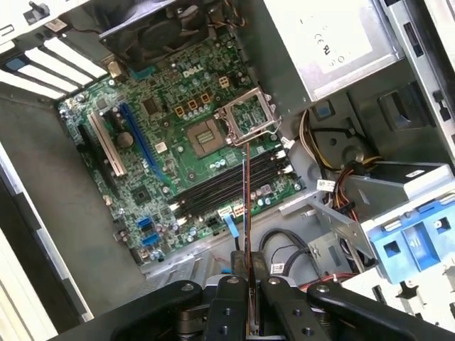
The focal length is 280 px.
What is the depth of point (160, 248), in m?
0.376
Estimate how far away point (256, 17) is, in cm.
25.3
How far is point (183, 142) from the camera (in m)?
0.367
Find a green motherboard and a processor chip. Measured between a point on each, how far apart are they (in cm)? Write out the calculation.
Green motherboard: at (165, 131), depth ≈ 36.6 cm
Processor chip: at (204, 135), depth ≈ 36.5 cm
Offset in the image plane ≈ 5.1 cm
Depth offset = 36.6 − 36.5 = 0.1 cm
Distance = √(offset in the image plane² + depth offset²) = √(5.1² + 0.1²) = 5.1 cm
